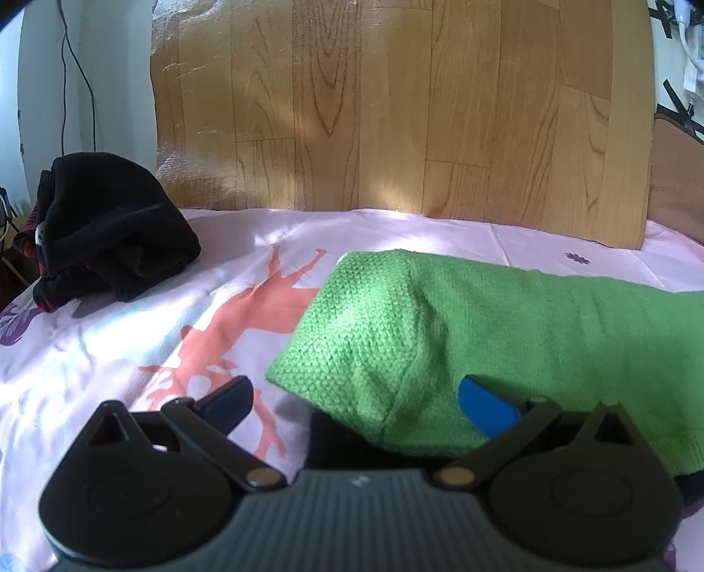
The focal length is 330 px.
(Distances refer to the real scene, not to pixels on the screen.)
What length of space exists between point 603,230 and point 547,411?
0.451 meters

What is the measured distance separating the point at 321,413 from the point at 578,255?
367mm

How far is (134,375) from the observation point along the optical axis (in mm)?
156

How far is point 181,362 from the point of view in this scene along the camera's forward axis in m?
0.169

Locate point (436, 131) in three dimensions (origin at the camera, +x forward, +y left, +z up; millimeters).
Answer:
(367, -97, 215)

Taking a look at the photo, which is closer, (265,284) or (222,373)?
(222,373)

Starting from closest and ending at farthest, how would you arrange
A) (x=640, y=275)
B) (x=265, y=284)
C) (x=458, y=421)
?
(x=458, y=421), (x=265, y=284), (x=640, y=275)

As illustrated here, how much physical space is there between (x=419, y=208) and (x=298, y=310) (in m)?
0.272

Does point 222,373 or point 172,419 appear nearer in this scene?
point 172,419

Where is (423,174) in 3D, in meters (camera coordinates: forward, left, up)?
(0.399, -0.084, 0.166)

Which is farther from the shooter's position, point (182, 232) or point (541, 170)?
point (541, 170)

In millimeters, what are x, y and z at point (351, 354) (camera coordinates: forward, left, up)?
(144, 3, -23)

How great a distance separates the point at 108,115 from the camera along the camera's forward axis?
0.348m

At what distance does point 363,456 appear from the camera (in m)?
0.128

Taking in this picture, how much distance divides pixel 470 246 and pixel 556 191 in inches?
7.27

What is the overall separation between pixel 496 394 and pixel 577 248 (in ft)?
1.201

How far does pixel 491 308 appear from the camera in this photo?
0.156m

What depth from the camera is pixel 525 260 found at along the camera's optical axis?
1.037 ft

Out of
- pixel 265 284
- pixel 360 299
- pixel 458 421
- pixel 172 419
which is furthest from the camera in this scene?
pixel 265 284

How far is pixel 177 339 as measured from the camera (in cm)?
18.5

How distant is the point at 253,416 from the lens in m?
0.145

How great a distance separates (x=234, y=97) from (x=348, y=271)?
35.0 cm

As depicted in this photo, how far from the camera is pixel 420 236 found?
350 millimetres
